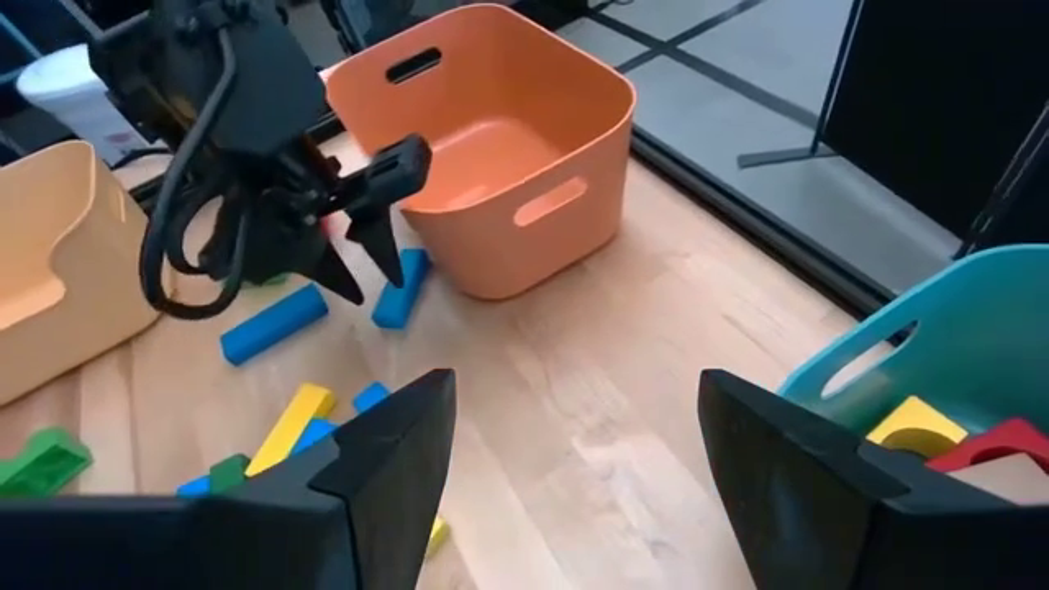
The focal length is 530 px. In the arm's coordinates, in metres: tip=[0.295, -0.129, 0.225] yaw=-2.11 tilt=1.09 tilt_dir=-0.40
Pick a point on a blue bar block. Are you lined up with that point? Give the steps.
Blue bar block: pixel (300, 308)
Spot straight below the gripper: below the picture
Gap right in the picture ≈ -0.263 m
Gap up in the picture ≈ 0.229 m
Picture right, in the arm's axes = (cos(yaw), sin(yaw)) = (cos(-2.11), sin(-2.11)) = (-0.513, -0.858)
Picture up, in the arm's axes = (-sin(yaw), cos(yaw)) = (0.858, -0.513)
Move = gap right * picture right + gap up * picture up = -0.263 * (-0.513, -0.858) + 0.229 * (0.858, -0.513) = (0.331, 0.108) m
New position = tip + move = (0.295, -0.129) + (0.331, 0.108) = (0.626, -0.021) m
Distance to move = sqrt(0.331^2 + 0.108^2) = 0.348 m
Lined up (within 0.02 m)? 0.348 >= 0.02, so no
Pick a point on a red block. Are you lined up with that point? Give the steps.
Red block: pixel (1013, 436)
Spot straight below the gripper: below the picture
Gap right in the picture ≈ 0.187 m
Gap up in the picture ≈ 0.063 m
Picture right, in the arm's axes = (cos(yaw), sin(yaw)) = (cos(-2.11), sin(-2.11)) = (-0.513, -0.858)
Picture up, in the arm's axes = (-sin(yaw), cos(yaw)) = (0.858, -0.513)
Move = gap right * picture right + gap up * picture up = 0.187 * (-0.513, -0.858) + 0.063 * (0.858, -0.513) = (-0.042, -0.193) m
New position = tip + move = (0.295, -0.129) + (-0.042, -0.193) = (0.253, -0.322) m
Distance to move = sqrt((-0.042)^2 + (-0.193)^2) = 0.198 m
Lined up (within 0.02 m)? 0.198 >= 0.02, so no
